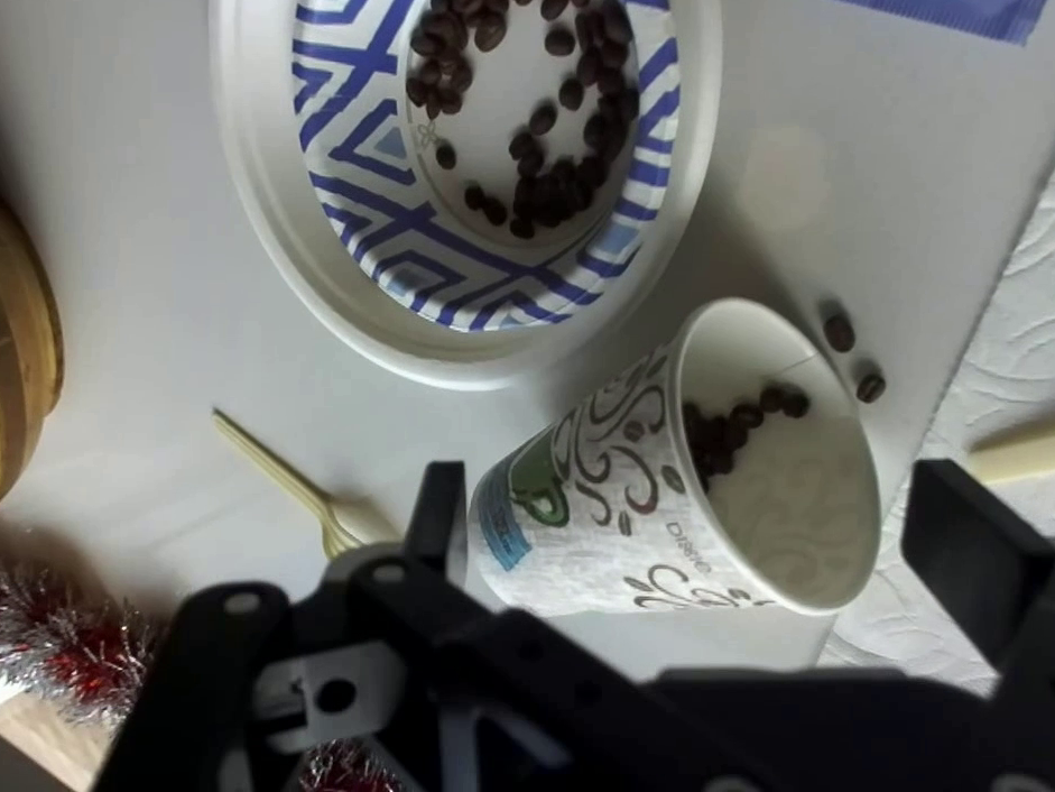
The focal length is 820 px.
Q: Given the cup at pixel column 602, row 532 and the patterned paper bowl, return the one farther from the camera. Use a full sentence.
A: Between the patterned paper bowl and the cup at pixel column 602, row 532, the one that lies farther from the camera is the patterned paper bowl.
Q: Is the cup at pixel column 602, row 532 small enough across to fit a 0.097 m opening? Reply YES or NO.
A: YES
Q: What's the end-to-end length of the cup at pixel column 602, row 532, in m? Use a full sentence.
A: In the real world, the longest dimension of the cup at pixel column 602, row 532 is about 0.115 m.
